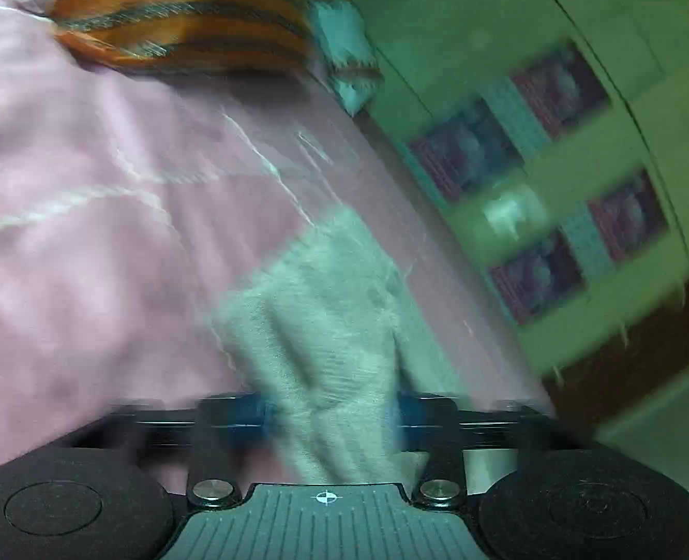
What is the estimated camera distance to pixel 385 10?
5.131 ft

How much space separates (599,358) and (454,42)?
2.229 meters

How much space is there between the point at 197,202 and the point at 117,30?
0.113 meters

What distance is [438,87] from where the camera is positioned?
5.380ft

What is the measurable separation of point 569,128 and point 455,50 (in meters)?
0.661

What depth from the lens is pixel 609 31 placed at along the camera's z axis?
1.334 meters

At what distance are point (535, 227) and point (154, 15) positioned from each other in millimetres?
1888

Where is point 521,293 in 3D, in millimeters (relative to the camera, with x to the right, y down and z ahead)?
(901, 64, 1838)

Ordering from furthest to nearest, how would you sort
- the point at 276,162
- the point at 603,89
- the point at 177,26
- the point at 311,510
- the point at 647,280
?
the point at 647,280
the point at 603,89
the point at 276,162
the point at 177,26
the point at 311,510

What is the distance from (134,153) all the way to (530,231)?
1905 mm

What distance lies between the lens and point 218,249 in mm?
158

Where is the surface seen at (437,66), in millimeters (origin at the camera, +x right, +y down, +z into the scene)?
(448, -1007, 1608)

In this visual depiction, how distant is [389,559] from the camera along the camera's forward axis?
1.83 inches

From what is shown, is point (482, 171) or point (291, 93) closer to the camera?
point (291, 93)

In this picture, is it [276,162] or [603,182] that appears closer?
[276,162]

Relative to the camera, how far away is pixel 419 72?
5.360 ft

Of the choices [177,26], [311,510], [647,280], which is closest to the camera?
[311,510]

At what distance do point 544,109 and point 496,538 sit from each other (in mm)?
1978

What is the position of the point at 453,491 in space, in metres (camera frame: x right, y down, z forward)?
(0.020, 0.039, 0.062)

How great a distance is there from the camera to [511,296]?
185.1cm

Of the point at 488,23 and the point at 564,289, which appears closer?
the point at 488,23

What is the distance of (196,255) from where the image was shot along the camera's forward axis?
0.142 meters

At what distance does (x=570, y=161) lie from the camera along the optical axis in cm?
160.4
